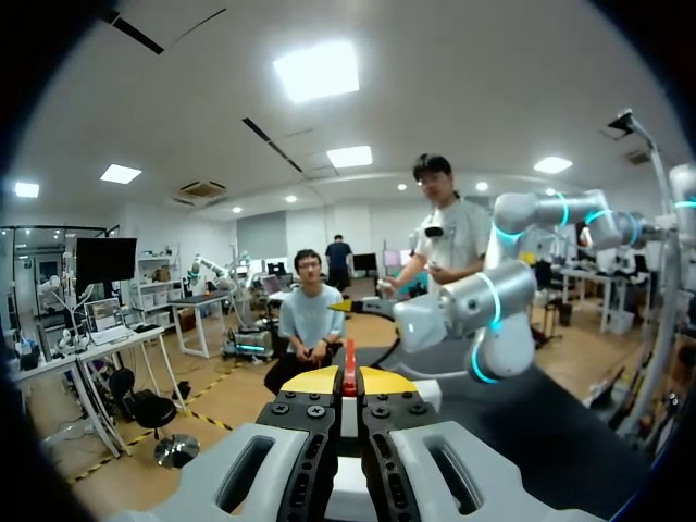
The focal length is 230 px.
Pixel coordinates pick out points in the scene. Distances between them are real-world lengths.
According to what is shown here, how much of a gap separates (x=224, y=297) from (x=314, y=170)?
7.967 feet

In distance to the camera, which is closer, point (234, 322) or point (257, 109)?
point (257, 109)

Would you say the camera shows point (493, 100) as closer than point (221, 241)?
Yes

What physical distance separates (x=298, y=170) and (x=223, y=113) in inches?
73.87

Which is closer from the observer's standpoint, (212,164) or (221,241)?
(212,164)

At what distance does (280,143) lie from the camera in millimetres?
2447

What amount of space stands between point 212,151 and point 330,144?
5.033 ft

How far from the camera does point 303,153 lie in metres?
2.849

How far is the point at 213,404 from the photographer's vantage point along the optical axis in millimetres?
1471

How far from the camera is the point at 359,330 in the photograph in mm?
3719

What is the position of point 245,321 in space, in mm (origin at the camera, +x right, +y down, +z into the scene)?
(-1414, 687, 2740)

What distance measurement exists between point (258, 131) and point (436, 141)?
2266 mm

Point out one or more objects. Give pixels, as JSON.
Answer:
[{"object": "short red strip", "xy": [348, 364]}]

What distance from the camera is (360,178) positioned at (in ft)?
12.850

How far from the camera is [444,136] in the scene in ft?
8.097

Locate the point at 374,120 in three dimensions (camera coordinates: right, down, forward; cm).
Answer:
(23.7, -163.9, 214.9)

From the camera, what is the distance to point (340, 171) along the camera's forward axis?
146.47 inches

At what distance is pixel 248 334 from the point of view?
251.7 cm
